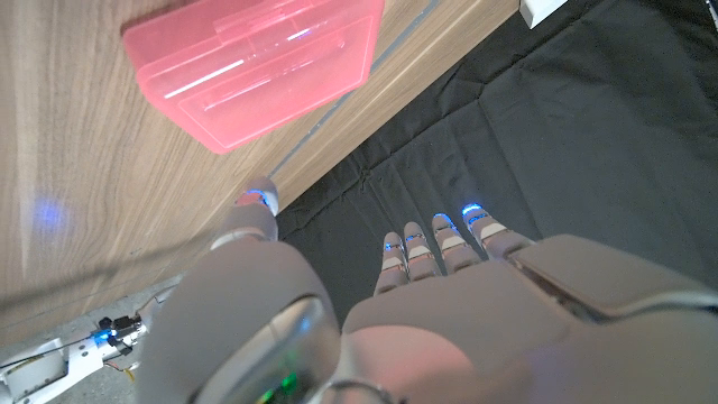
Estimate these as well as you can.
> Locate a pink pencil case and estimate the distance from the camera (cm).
(257, 65), 19.7cm
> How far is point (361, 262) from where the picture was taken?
100.7cm
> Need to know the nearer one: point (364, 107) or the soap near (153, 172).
Not in this picture
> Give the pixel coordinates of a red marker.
Can't see any red marker
